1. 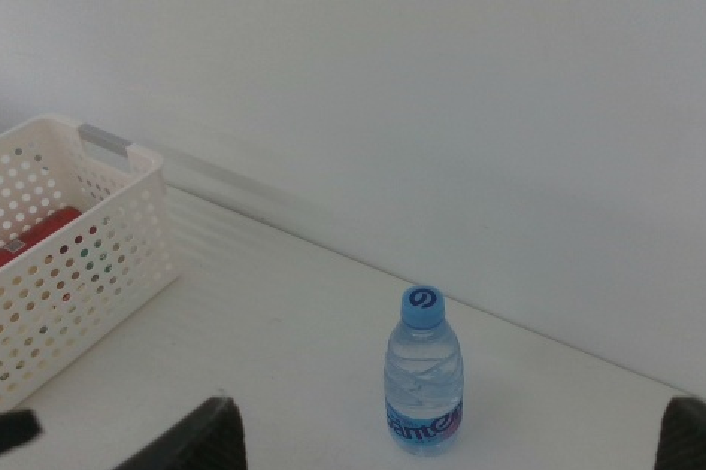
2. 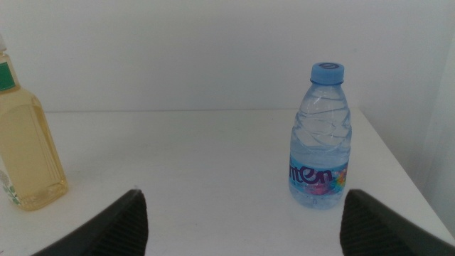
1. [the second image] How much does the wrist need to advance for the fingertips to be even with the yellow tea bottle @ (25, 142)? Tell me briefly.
Around 23.2 cm forward.
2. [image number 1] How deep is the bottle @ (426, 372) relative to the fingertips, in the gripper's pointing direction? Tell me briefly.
34.5 cm from the fingertips.
